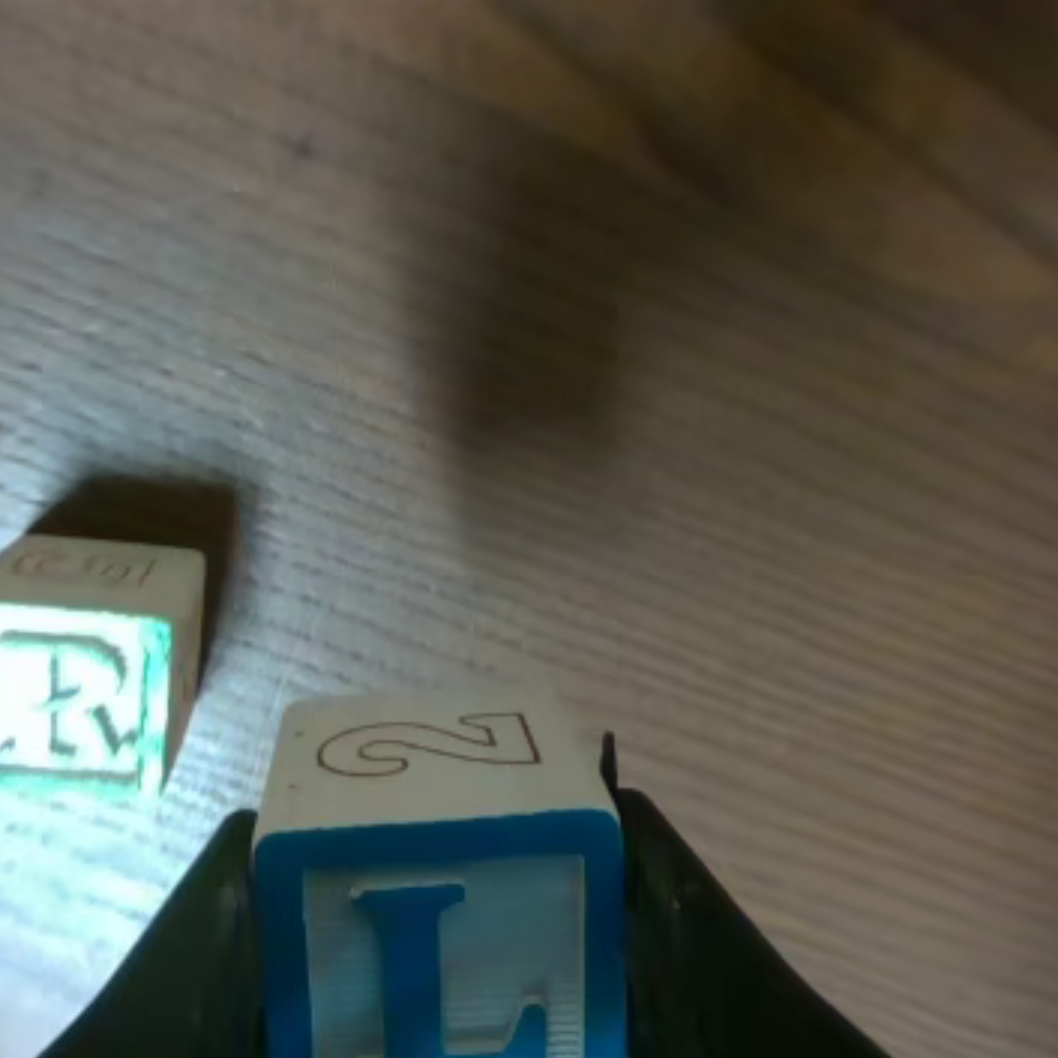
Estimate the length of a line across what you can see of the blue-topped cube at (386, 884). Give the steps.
True size ≈ 2.8 cm
Edges: (256, 884), (621, 884)
Size in the image = 621 - 256 = 365 px
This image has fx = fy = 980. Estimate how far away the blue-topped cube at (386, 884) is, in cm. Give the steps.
Depth = focal length × true size / size in the image = 980 × 2.8 / 365 = 7.5 cm
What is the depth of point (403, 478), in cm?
15.7
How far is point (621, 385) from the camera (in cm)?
15.6
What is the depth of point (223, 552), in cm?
15.9
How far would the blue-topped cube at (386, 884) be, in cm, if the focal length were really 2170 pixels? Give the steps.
Depth = focal length × true size / size in the image = 2170 × 2.8 / 365 = 16.6 cm
